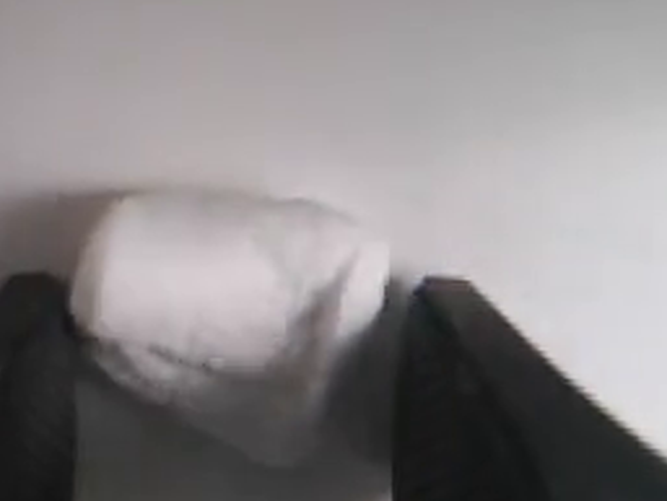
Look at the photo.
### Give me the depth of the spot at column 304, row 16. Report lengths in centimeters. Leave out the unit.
12.7

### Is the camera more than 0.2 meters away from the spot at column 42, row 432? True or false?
False.

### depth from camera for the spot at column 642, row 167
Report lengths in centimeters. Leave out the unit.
13.4

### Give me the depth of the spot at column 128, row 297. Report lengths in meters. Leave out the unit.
0.111

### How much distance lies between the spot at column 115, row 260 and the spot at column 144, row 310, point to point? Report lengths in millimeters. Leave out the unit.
5

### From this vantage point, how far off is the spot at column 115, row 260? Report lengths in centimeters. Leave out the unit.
11.1

